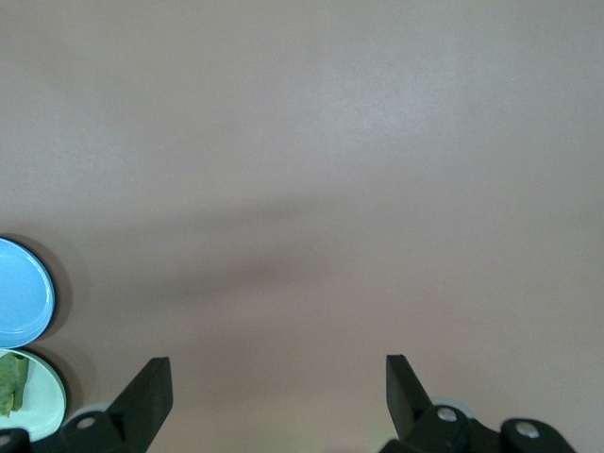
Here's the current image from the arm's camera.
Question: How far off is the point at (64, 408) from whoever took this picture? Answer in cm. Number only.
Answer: 63.6

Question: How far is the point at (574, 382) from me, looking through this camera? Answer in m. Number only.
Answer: 0.615

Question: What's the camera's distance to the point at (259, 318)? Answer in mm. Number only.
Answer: 615

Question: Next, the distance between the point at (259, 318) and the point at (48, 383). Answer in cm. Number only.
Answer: 40.3

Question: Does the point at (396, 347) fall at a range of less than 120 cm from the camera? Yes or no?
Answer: yes

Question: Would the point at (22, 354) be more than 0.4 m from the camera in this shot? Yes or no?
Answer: yes

